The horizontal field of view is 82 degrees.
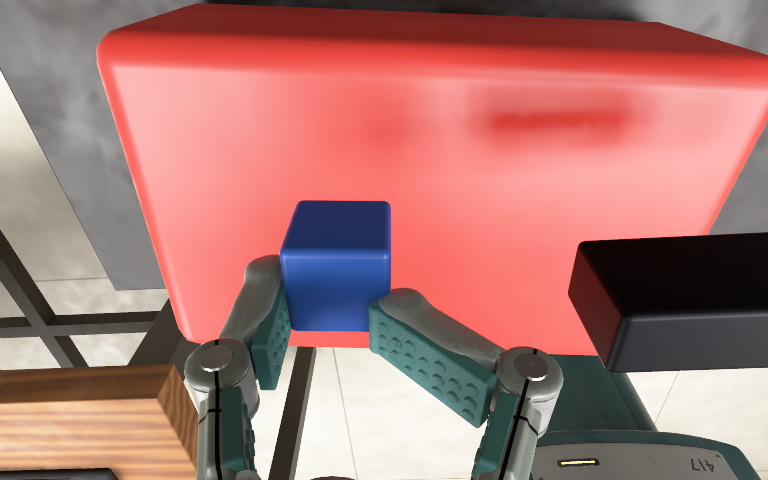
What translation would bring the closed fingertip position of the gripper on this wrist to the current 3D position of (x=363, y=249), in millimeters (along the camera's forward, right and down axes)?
(-18, 1, -14)

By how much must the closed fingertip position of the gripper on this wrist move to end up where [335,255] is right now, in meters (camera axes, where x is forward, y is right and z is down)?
(-0.018, -0.005, -0.012)

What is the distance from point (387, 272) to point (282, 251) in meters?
0.025

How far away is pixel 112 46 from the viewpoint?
0.158 meters

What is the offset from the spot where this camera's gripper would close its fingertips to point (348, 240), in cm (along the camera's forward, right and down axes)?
(-1.5, -0.3, -1.6)

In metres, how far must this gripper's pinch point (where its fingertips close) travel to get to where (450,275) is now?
0.099

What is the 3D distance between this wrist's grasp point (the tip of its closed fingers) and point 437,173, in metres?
0.080

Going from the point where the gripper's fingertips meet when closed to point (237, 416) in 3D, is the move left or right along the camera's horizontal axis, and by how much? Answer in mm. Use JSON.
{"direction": "left", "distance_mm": 21}

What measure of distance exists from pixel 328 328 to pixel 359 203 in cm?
3.4

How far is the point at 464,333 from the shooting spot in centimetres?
9.8

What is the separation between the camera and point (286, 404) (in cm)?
128.6

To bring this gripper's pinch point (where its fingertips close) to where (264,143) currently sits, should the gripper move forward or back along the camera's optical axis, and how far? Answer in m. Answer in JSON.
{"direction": "forward", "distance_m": 0.055}

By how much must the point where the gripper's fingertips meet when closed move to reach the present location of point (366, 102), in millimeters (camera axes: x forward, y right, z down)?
(46, -1, -67)

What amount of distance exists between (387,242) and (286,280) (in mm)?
26

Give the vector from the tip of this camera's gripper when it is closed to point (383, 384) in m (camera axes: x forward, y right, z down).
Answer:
(1.494, 0.004, 0.509)

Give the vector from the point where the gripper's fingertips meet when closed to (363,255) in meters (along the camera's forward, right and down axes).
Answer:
(-0.018, 0.001, -0.012)

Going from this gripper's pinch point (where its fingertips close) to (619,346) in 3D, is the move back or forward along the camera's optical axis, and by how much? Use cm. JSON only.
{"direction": "back", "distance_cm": 1.8}

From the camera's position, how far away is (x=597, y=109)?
0.166 m

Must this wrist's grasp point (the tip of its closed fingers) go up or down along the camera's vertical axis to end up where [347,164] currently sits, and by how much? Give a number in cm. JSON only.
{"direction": "up", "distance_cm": 4.6}

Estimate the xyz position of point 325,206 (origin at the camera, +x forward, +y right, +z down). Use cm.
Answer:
(11.8, -1.6, -0.9)
